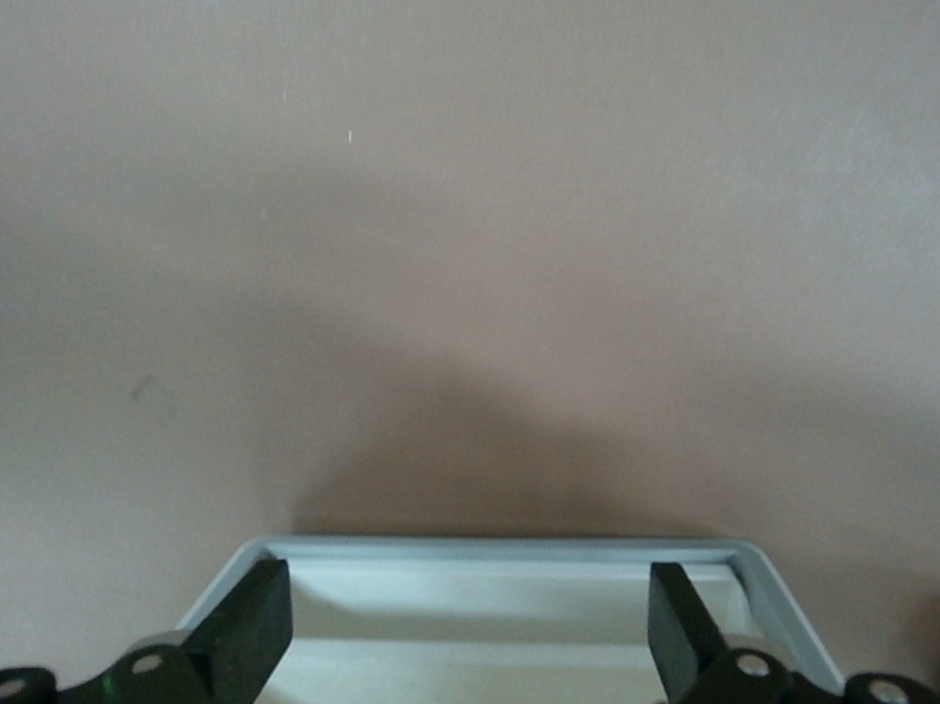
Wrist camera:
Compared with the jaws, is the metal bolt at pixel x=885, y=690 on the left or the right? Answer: The metal bolt at pixel x=885, y=690? right.
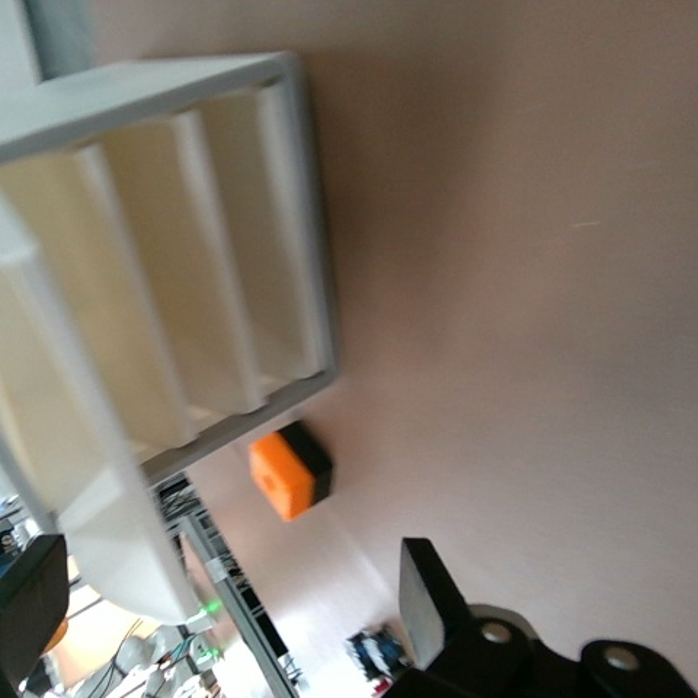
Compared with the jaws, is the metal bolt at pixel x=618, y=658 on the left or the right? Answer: The metal bolt at pixel x=618, y=658? right.
